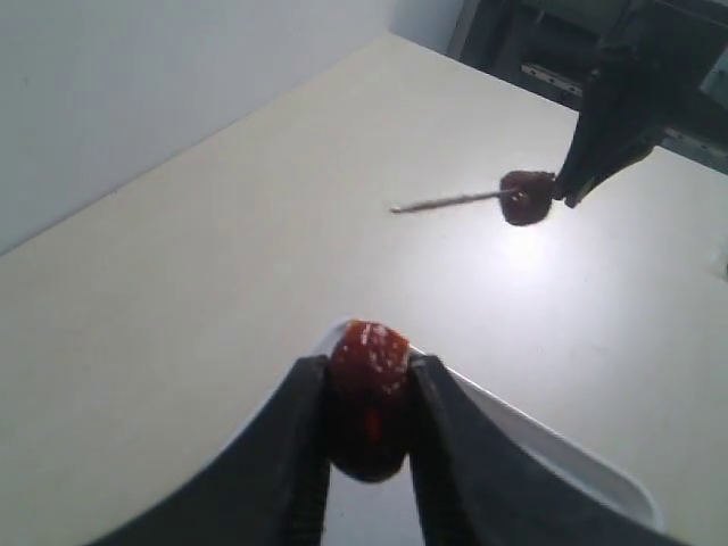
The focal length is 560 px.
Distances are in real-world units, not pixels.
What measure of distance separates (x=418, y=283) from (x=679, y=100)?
0.915 feet

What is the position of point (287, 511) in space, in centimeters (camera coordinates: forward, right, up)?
(7.0, -0.9, -3.3)

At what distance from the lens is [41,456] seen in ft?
1.02

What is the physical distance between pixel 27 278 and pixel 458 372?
322 millimetres

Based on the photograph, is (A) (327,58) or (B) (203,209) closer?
(B) (203,209)

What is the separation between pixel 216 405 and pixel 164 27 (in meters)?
0.30

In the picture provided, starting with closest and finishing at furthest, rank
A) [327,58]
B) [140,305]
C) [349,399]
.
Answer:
[349,399]
[140,305]
[327,58]

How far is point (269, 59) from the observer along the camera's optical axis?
0.63 m

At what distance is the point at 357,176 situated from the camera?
1.998ft

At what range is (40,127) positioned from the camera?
15.23 inches

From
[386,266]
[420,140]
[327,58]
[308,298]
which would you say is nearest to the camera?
[308,298]

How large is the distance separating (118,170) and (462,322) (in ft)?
1.06

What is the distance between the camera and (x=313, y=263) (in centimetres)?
48.6

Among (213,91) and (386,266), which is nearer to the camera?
(386,266)

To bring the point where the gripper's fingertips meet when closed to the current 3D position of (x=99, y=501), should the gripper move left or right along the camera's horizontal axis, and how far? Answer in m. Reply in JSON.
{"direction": "left", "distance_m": 0.142}

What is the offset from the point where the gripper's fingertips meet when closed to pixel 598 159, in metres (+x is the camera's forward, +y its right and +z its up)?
(0.159, 0.115, 0.075)

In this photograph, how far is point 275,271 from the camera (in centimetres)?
46.8

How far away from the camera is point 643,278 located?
0.59 m

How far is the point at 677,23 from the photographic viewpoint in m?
0.25

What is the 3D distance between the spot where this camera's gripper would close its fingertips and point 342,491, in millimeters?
245

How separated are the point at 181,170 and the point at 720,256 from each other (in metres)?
0.62

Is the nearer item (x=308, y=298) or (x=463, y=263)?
(x=308, y=298)

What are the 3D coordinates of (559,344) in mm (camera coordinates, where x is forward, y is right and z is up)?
(483, 169, -83)

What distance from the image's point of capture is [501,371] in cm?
44.3

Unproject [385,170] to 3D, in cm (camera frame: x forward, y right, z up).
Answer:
(63.3, 2.6, 8.8)

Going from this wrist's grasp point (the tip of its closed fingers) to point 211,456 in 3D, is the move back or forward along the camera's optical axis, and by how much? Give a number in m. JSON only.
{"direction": "forward", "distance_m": 0.216}

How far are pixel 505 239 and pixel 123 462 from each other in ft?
1.35
